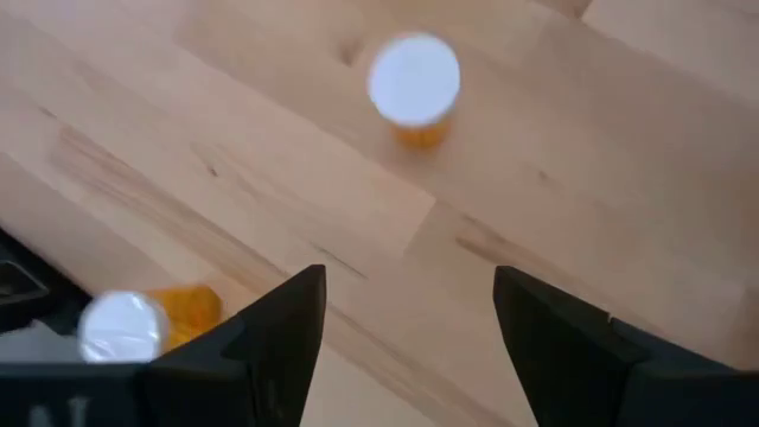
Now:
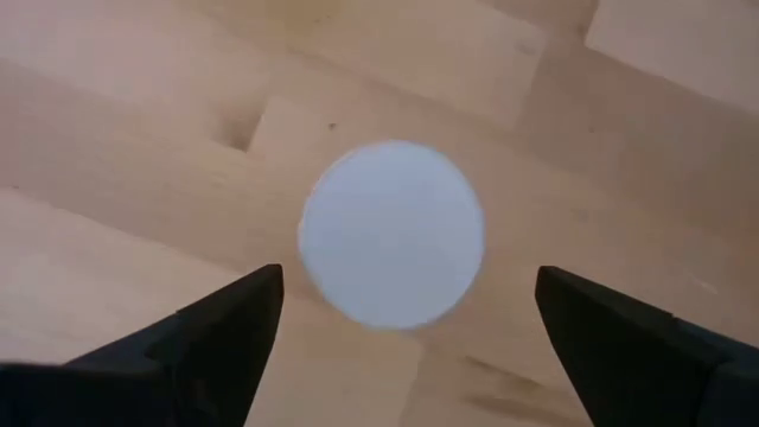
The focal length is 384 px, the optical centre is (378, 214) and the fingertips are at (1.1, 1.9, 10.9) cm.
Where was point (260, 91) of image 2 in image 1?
[363, 31]
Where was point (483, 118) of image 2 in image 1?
[497, 60]
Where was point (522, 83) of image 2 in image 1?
[529, 41]
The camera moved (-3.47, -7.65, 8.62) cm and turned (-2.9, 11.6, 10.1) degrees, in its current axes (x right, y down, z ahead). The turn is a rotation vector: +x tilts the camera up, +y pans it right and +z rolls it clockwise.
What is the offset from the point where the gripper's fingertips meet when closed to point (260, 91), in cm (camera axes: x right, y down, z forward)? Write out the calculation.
Match in image 1: (363, 31)
Lens distortion: small
With the camera's turn undone = (363, 31) rotated by (2.9, -11.6, -10.1) degrees = (246, 12)
Parallax in y = 12 - 91 = -79 px
Pixels from centre = 12 - 214 = -202 px
Depth = (focal length × move down - pixels from centre × move ahead) / parallax = (384 × (-7.65) - (-202) × 8.62) / (-79) = (-2937.6 - (-1741.24)) / (-79) = -1196.36 / (-79) = 15.1 cm
Right of the camera = (x - centre x) × depth / focal length = (260 - 378) × 15.1 / 384 = -4.6 cm
Down from the camera = (y - centre y) × depth / focal length = (91 - 214) × 15.1 / 384 = -4.8 cm
Offset = (right, down, depth) - fingertips = (-4.6, -4.8, 15.1) - (1.1, 1.9, 10.9) = (-5.7, -6.7, 4.2) cm
If I closed now, would that point be between the fingertips? no
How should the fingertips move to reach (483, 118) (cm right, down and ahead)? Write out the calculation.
Match in image 1: (497, 60)
Lens distortion: small
With the camera's turn undone = (497, 60) rotated by (2.9, -11.6, -10.1) degrees = (388, 31)
Parallax in x = 388 - 483 = -95 px
Pixels from centre = 388 - 378 = 10 px
Depth = (focal length × move right - pixels from centre × move ahead) / parallax = (384 × (-3.47) - 10 × 8.62) / (-95) = (-1332.48 - 86.2) / (-95) = -1418.68 / (-95) = 14.9 cm
Right of the camera = (x - centre x) × depth / focal length = (483 - 378) × 14.9 / 384 = 4.1 cm
Down from the camera = (y - centre y) × depth / focal length = (118 - 214) × 14.9 / 384 = -3.7 cm
Offset = (right, down, depth) - fingertips = (4.1, -3.7, 14.9) - (1.1, 1.9, 10.9) = (3.0, -5.6, 4.0) cm
If I closed now, would that point be between the fingertips? no
